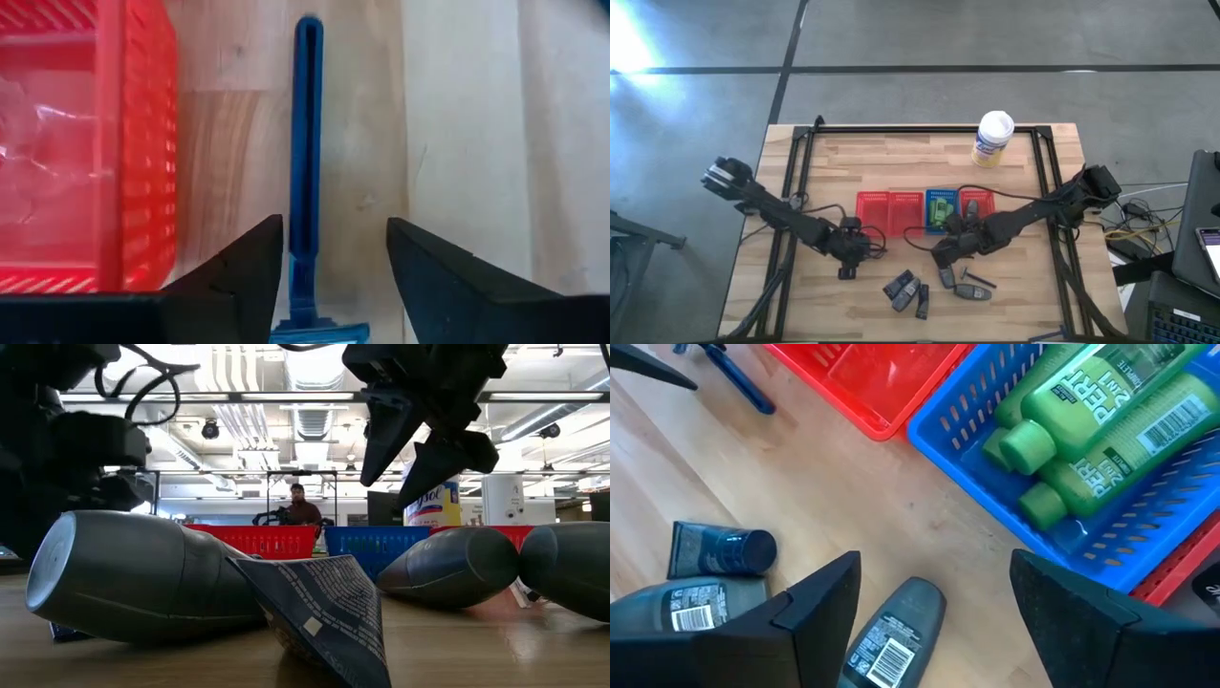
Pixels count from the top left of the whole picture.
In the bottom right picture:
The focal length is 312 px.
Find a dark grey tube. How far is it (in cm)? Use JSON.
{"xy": [717, 550], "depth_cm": 20.6}
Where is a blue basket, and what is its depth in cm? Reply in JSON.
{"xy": [991, 468], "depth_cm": 18.6}
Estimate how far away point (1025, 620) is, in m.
0.097
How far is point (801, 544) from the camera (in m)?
0.218
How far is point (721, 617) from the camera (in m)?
0.199
